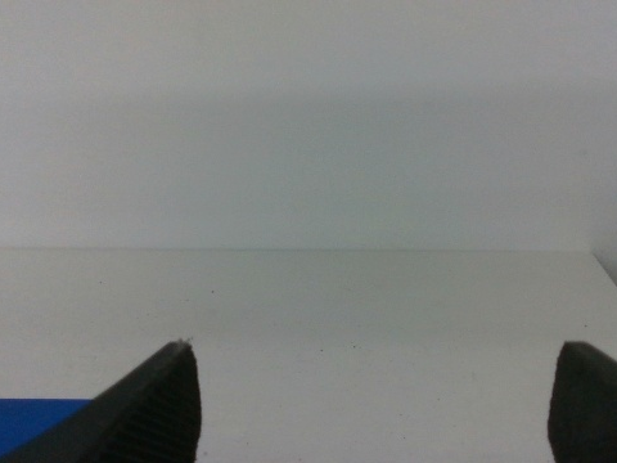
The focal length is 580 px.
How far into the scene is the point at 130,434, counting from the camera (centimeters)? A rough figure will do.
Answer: 9 cm
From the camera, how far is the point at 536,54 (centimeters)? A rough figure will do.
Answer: 57 cm
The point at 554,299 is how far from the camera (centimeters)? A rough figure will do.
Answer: 54 cm
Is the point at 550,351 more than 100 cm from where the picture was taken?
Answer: no
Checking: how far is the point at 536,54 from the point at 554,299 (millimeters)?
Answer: 240 mm
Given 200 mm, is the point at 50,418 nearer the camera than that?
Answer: no
